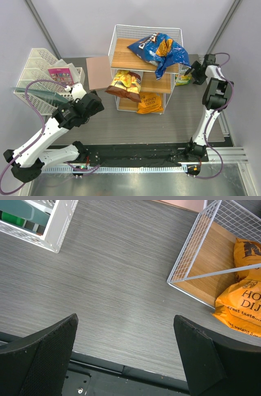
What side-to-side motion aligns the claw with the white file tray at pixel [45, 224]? left by 14.0cm
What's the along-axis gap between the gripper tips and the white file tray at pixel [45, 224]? 18.8cm
